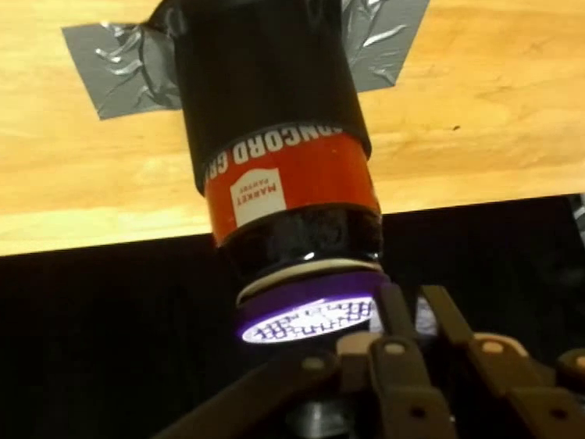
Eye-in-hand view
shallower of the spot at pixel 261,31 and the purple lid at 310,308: The purple lid at 310,308
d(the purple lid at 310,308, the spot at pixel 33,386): 546 mm
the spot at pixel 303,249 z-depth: 210 mm
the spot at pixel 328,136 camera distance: 228 mm
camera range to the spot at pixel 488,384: 112 mm
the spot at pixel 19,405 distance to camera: 627 mm
